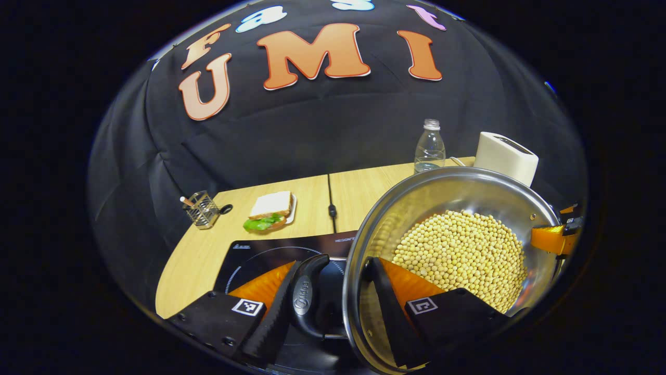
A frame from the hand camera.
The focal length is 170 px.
the steel pot at (x=458, y=193) distance from lens	160 mm
the surface at (x=353, y=154) distance from lens	523 mm
the surface at (x=391, y=266) distance from lens	104 mm
the surface at (x=457, y=144) distance from lens	431 mm
the surface at (x=356, y=111) distance from lens	439 mm
the surface at (x=404, y=215) distance from lens	157 mm
the surface at (x=292, y=86) depth (from camera)	389 mm
